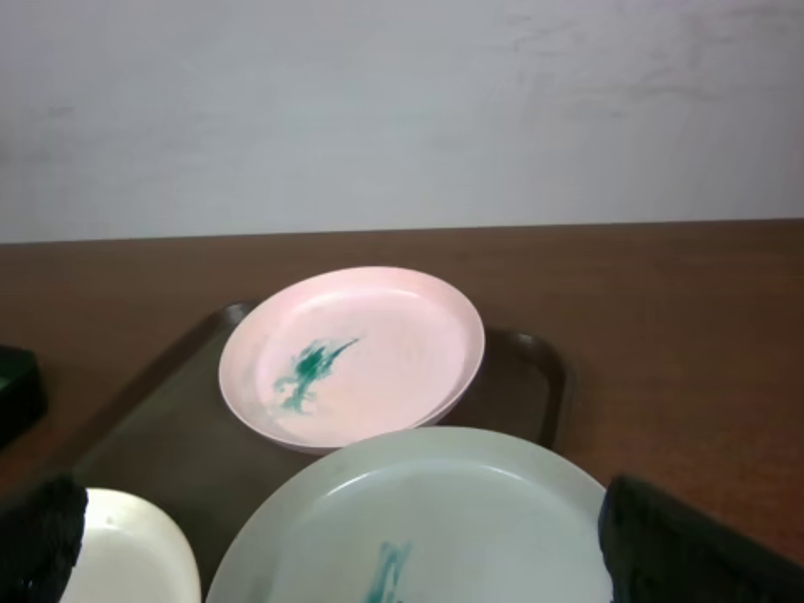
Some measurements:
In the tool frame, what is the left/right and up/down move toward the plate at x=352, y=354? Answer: Right: 0.9 cm and down: 14.1 cm
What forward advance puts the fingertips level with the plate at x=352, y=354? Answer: 29.2 cm
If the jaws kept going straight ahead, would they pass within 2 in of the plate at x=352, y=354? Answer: No
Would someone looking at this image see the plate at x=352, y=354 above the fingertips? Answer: Yes
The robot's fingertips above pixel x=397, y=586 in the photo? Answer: Yes
